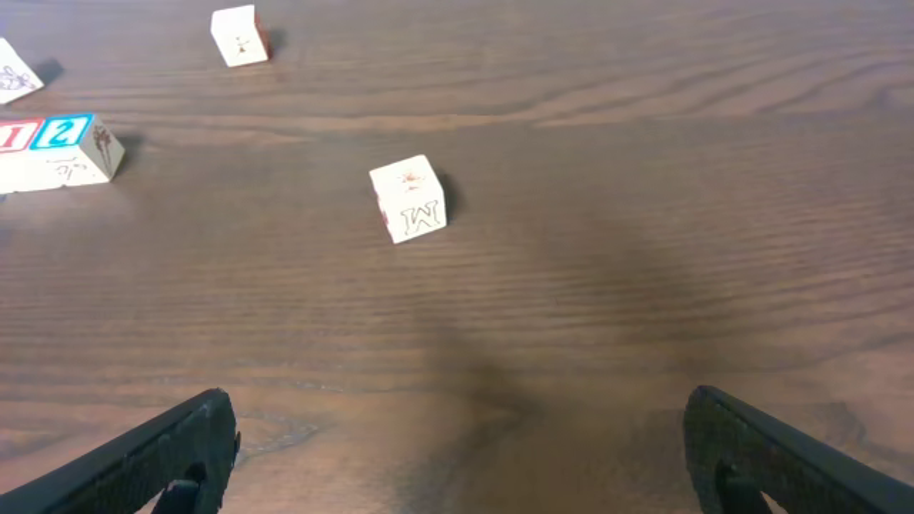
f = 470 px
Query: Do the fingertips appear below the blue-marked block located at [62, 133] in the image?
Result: yes
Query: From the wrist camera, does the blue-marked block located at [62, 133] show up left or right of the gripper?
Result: left
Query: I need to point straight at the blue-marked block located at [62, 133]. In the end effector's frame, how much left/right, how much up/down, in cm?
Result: left 23.1 centimetres and up 2.4 centimetres
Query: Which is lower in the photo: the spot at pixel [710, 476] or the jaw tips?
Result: the spot at pixel [710, 476]
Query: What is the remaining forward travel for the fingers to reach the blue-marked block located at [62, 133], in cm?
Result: 20.1 centimetres
